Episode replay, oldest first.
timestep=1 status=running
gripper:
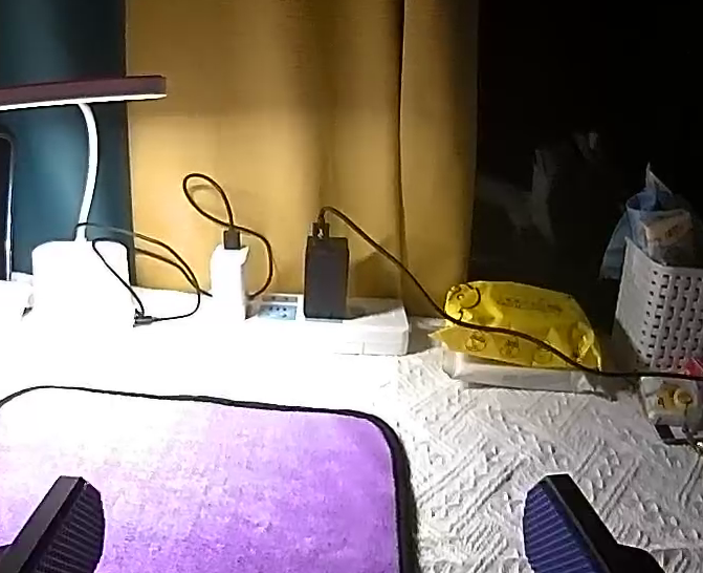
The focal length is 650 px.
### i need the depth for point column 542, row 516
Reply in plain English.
Approximately 11.0 centimetres.

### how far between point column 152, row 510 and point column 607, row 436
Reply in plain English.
34.2 centimetres or so.

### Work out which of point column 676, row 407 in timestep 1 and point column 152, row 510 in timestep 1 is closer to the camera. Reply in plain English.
Point column 152, row 510 in timestep 1 sits closer.

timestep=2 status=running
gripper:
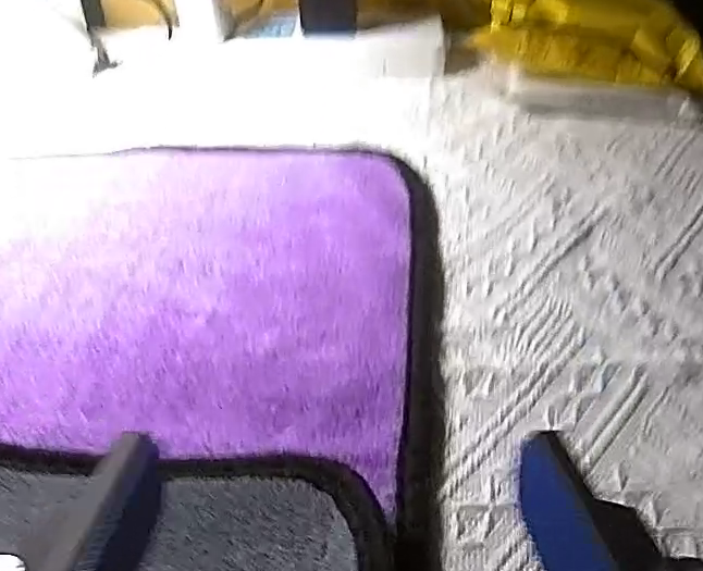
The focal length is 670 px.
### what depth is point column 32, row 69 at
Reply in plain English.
Depth: 43.9 centimetres.

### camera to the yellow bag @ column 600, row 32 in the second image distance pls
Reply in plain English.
Roughly 34.3 centimetres from the viewpoint.

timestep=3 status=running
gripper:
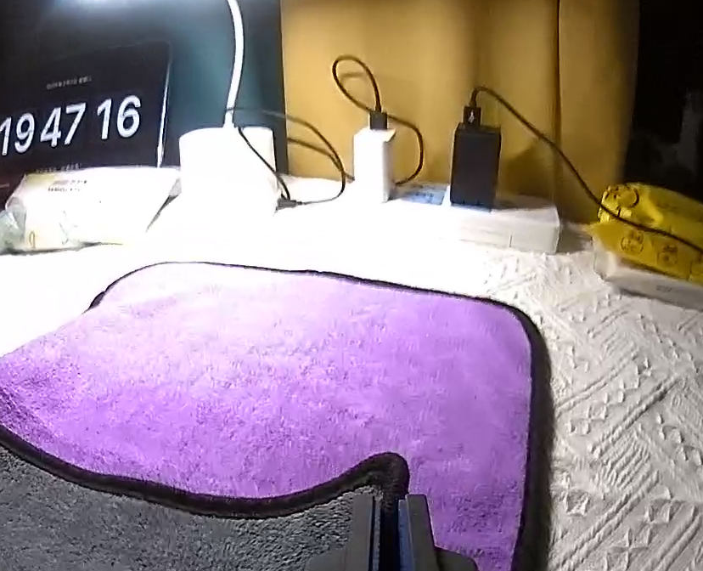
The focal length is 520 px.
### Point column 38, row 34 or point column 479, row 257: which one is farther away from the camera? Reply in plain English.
Point column 38, row 34 lies farther out.

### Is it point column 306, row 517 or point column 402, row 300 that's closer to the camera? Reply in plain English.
Pretty sure it's point column 306, row 517.

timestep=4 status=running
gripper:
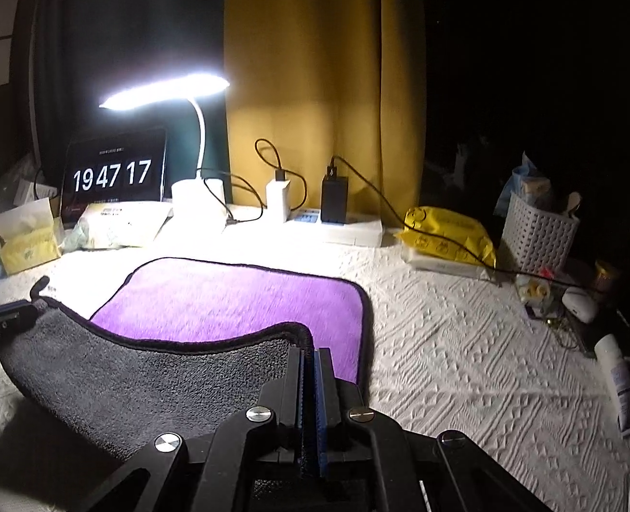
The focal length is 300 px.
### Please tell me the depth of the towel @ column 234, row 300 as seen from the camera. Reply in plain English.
Approximately 31.4 centimetres.

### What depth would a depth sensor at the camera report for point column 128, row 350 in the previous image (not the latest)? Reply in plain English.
The camera is 29.3 centimetres from point column 128, row 350 in the previous image (not the latest).

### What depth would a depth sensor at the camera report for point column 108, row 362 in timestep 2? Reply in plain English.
Looks like 24.0 centimetres.

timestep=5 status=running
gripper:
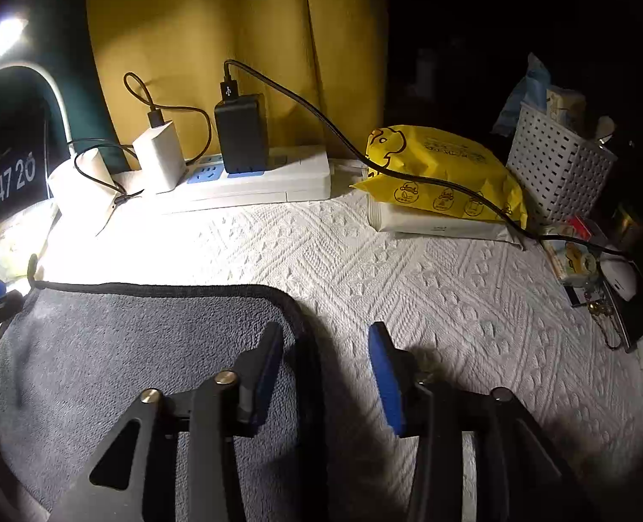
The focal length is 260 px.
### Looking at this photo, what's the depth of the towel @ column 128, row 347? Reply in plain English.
It's roughly 12.9 centimetres from the lens.

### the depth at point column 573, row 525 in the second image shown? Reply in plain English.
Approximately 8.8 centimetres.

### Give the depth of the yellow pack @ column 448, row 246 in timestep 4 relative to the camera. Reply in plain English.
36.3 centimetres from the camera.

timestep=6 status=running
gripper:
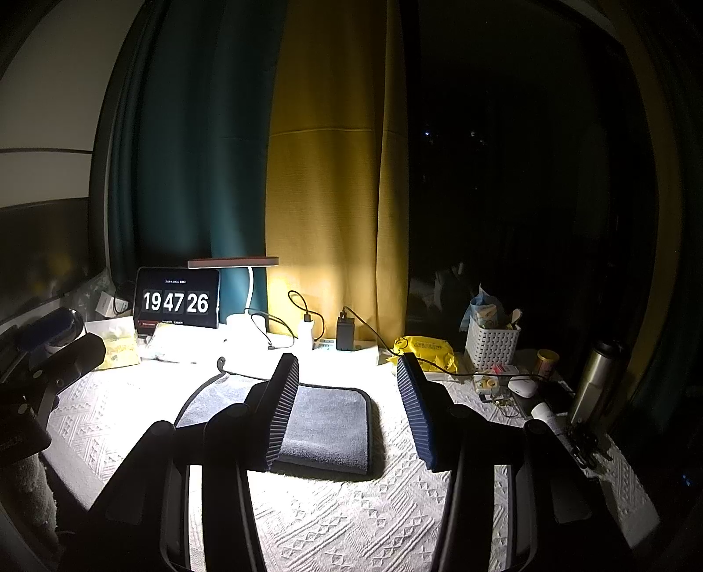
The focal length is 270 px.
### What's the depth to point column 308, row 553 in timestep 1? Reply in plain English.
Maybe 34.0 centimetres.

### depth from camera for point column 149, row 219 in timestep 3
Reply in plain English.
Its depth is about 45.2 centimetres.

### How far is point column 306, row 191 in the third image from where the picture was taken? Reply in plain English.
Point column 306, row 191 in the third image sits about 51.9 centimetres away.

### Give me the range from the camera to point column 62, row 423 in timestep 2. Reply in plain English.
I'd estimate 21.8 centimetres.

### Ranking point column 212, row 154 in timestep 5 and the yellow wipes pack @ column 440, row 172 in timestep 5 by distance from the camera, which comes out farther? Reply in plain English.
Point column 212, row 154 in timestep 5 is deeper.

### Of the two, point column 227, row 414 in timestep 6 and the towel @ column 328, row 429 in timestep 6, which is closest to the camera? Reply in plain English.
That's point column 227, row 414 in timestep 6.

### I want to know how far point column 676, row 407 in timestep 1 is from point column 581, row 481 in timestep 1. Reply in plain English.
Best guess: 12.1 centimetres.

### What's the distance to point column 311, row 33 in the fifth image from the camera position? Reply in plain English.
It's roughly 16.9 centimetres from the lens.

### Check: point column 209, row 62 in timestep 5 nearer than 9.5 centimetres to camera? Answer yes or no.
No.

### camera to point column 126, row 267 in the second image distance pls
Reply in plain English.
It's 28.3 centimetres away.

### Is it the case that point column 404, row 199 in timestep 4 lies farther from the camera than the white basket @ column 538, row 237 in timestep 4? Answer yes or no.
Yes.

